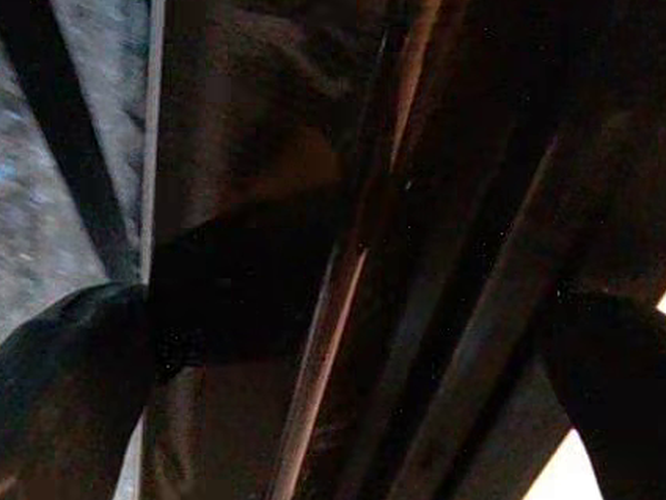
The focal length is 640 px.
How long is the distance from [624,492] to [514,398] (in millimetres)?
30

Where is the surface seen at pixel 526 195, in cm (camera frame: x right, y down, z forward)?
(2.7, -0.8, 8.9)

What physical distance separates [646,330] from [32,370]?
74 millimetres

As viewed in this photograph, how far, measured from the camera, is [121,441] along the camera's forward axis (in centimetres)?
8.6

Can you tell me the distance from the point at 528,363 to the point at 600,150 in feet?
0.12

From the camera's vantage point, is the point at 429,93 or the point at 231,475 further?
the point at 231,475

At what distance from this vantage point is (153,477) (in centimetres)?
11.8

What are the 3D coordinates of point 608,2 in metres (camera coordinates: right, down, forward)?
(0.032, -0.029, 0.076)

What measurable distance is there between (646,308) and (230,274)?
0.190 ft

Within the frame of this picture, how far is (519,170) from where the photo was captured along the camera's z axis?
0.287 feet

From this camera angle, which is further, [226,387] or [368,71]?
[226,387]

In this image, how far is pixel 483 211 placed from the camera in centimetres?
9.2

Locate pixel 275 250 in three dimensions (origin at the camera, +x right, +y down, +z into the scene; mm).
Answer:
(-8, 0, 89)

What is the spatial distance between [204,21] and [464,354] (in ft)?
0.21

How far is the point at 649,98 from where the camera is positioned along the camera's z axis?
8.2 centimetres

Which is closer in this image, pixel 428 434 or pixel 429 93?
pixel 429 93

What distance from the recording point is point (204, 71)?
0.07 meters

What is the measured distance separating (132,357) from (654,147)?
7.7 cm

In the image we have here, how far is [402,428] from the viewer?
4.55 inches

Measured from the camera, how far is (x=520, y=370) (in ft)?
0.35

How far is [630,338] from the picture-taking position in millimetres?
84
